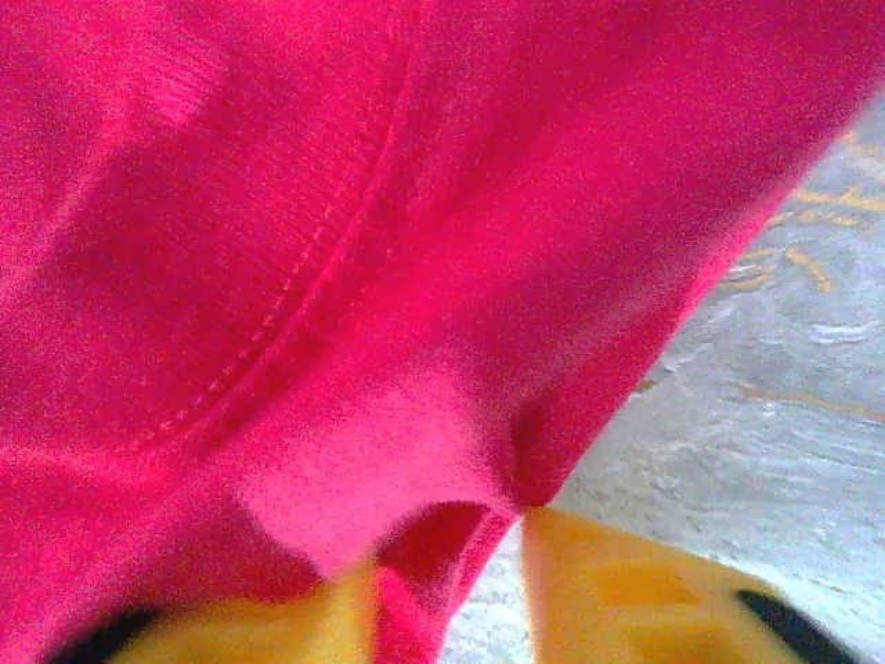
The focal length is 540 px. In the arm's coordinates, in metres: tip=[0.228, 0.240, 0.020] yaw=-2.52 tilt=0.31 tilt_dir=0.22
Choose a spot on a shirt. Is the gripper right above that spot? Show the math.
Shirt: pixel (415, 249)
Spot straight below the gripper: (450, 537)
Error right in the picture ≈ -0.007 m
Error up in the picture ≈ 0.049 m
Picture right, in the arm's axes = (cos(yaw), sin(yaw)) = (cos(-2.52), sin(-2.52)) = (-0.813, -0.582)
Picture up, in the arm's axes = (-sin(yaw), cos(yaw)) = (0.582, -0.813)
Move = error right · picture right + error up · picture up = -0.007 · (-0.813, -0.582) + 0.049 · (0.582, -0.813) = (0.034, -0.036) m
Goal = tip + move = (0.228, 0.240) + (0.034, -0.036) = (0.262, 0.204) m
Length of the move = √(0.034² + (-0.036)²) = 0.050 m
Lined up (within 0.02 m)? 0.050 ≥ 0.02, so no
